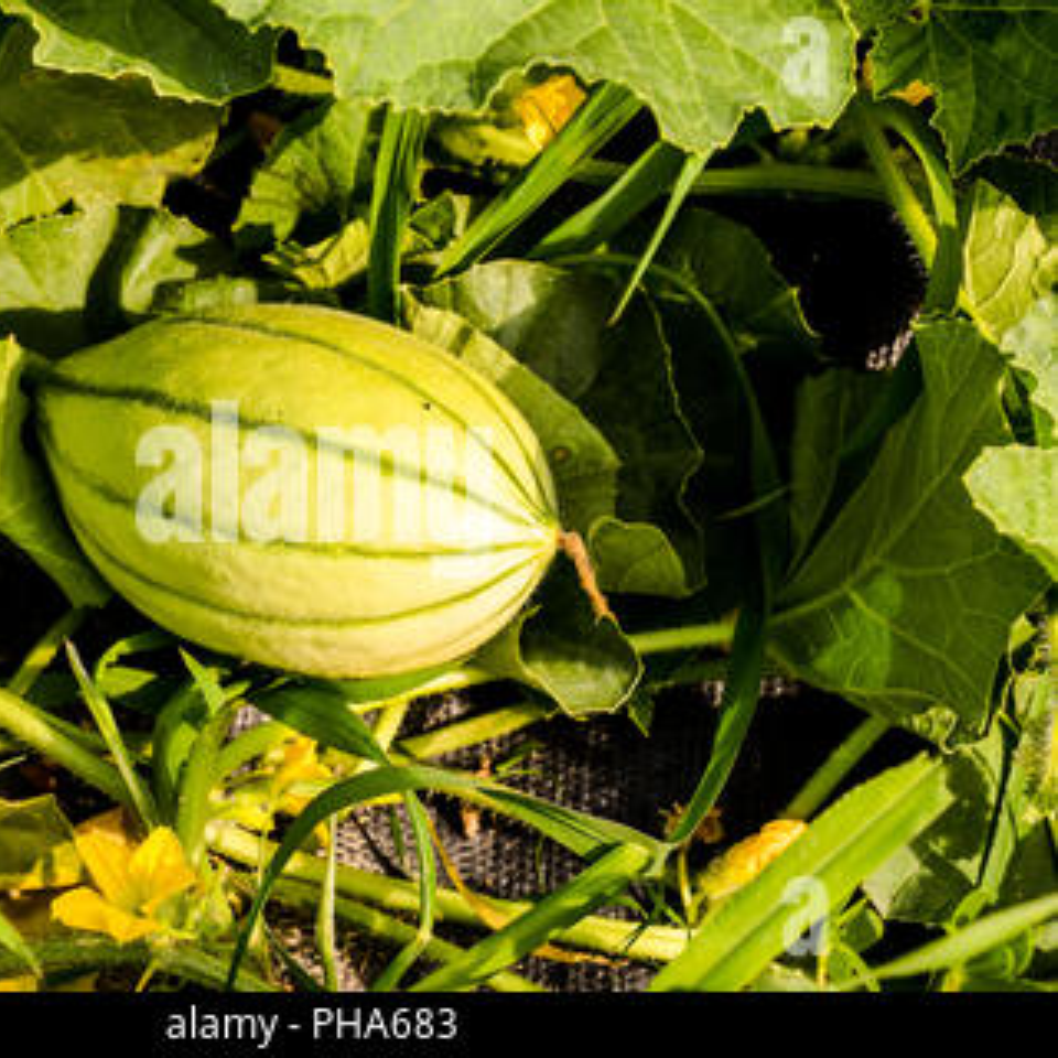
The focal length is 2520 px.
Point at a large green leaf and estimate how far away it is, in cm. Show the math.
Position in the image: (914, 560)
Edge pixels: (884, 715), (967, 325)
Apparent size = sqrt((967 - 884)^2 + (715 - 325)^2) = 399 px
Real size: about 13.5 cm
Distance = focal length * real size / apparent size = 2520 * 13.5 / 399 = 85.3 cm
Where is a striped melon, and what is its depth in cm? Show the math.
Position in the image: (302, 490)
Edge pixels: (38, 418), (553, 550)
Apparent size = sqrt((553 - 38)^2 + (550 - 418)^2) = 532 px
Real size: about 17.1 cm
Distance = focal length * real size / apparent size = 2520 * 17.1 / 532 = 81.0 cm
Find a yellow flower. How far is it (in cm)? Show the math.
Position in the image: (123, 881)
Edge pixels: (74, 927), (173, 831)
Apparent size = sqrt((173 - 74)^2 + (927 - 831)^2) = 138 px
Real size: about 4.6 cm
Distance = focal length * real size / apparent size = 2520 * 4.6 / 138 = 84.0 cm
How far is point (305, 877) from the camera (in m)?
0.904
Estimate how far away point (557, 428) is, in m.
0.856
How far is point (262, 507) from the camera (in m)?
0.801
